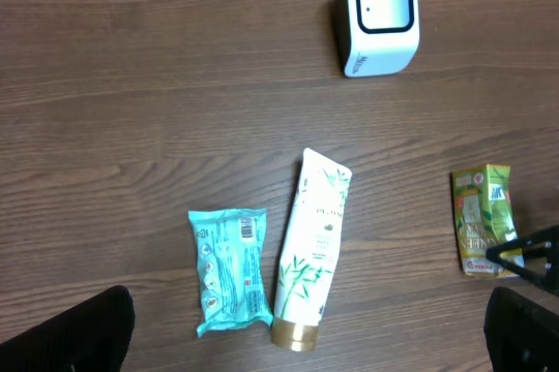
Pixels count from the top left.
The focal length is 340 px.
- Teleop here, how wide is the tube so I can set the jaws? Use a full sentence.
- The estimated width of the tube is 6.0 cm.
- What does the tube measure lengthwise? Use a full sentence.
- The length of the tube is about 20.3 cm.
- How far back from the lens is the tube? Use a full sentence.
- The tube sits 36.1 cm from the camera.
- Could you estimate how far the packet at (230, 230) is from the camera? Use a full sentence.
- The packet at (230, 230) appears at a camera distance of 36.7 cm.
- Find the real distance, not the image one, between the tube at (310, 251) and the packet at (230, 230). Use a full sentence.
- The segment joining the tube at (310, 251) and the packet at (230, 230) has a length of 9.0 cm.
